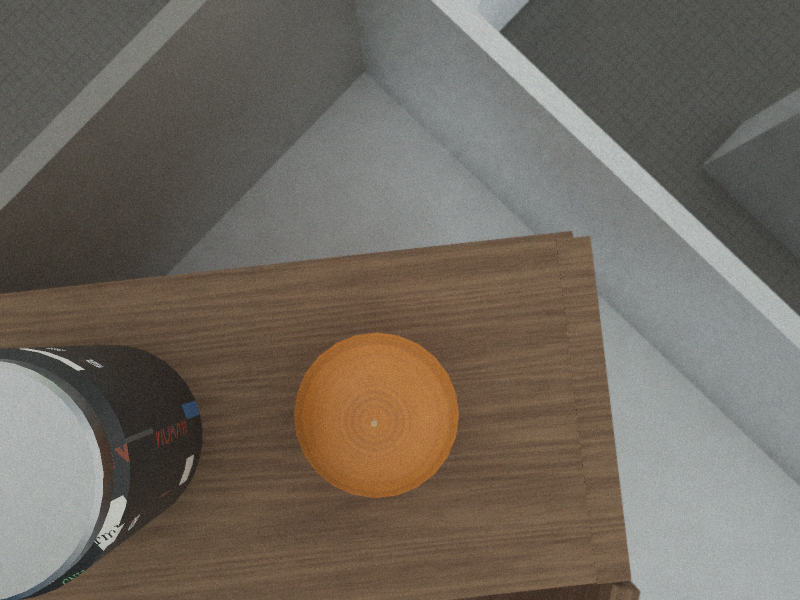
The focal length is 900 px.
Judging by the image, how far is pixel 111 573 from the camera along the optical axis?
442 mm

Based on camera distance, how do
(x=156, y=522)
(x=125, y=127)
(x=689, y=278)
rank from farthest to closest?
(x=689, y=278), (x=125, y=127), (x=156, y=522)

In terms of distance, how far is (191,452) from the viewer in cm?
41.7

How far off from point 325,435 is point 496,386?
0.103m

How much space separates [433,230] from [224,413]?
0.799 m

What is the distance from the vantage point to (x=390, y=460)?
38.0 centimetres

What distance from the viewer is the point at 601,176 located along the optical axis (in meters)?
0.798

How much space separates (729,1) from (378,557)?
81.91 inches

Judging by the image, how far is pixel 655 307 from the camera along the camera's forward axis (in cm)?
102.9

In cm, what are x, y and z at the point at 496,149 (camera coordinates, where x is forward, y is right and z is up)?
(101.0, 10.9, 16.9)

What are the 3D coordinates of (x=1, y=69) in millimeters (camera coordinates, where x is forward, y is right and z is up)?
(2157, -958, 554)

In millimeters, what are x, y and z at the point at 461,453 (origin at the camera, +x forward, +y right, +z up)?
(445, 30, -76)

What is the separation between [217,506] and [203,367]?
6.9cm

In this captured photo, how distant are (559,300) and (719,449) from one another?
860 mm

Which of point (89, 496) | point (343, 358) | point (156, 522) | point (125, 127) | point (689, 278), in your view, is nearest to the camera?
point (89, 496)

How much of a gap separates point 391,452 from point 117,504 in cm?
11.4

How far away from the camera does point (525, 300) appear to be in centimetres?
44.8

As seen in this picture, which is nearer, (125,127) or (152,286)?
(152,286)

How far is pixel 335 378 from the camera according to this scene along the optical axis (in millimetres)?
384

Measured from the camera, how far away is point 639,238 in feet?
2.821

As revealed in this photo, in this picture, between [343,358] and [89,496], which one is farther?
[343,358]

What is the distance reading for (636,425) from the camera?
3.965ft
